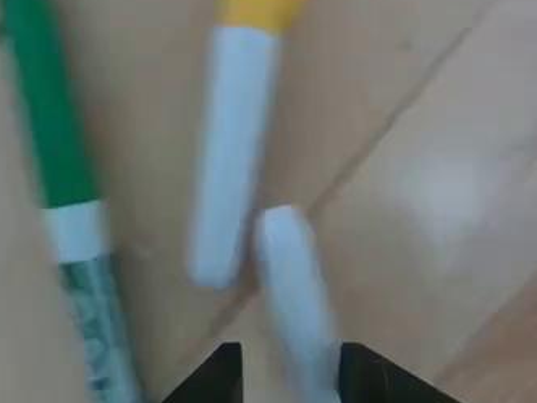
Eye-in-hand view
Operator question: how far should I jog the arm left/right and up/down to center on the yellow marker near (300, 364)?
0.2 cm right; 0.4 cm down
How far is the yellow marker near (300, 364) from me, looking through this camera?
11.4 cm
